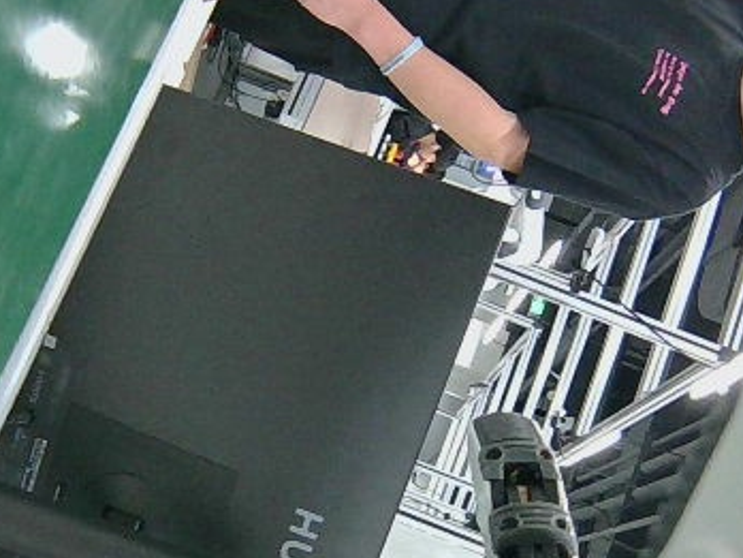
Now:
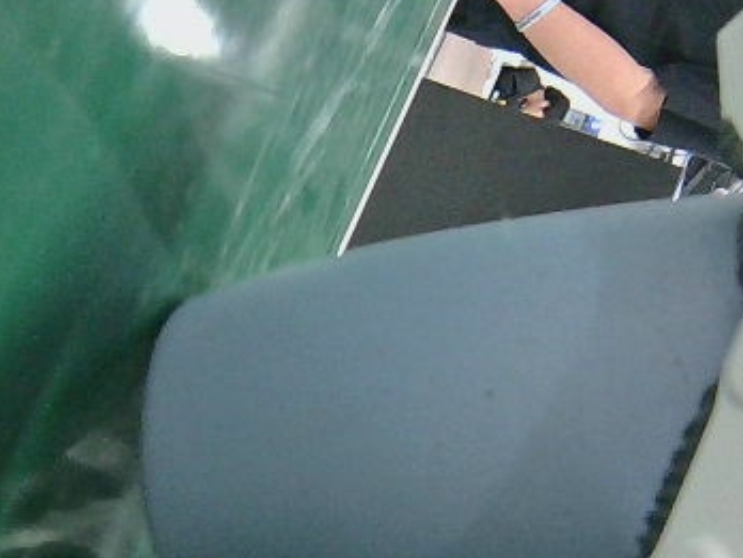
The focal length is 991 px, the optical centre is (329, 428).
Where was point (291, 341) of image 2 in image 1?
out of view
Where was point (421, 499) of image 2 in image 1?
out of view
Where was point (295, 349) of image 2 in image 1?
out of view
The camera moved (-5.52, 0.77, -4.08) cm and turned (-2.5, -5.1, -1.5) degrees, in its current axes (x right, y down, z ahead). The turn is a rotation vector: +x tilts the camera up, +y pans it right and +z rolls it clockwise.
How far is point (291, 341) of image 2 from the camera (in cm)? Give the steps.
Same point in image 1: out of view, so can't triangulate
Depth by eye ≈ 11.7 cm
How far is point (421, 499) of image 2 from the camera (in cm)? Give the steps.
Same point in image 1: out of view, so can't triangulate
Depth by eye ≈ 10.5 cm
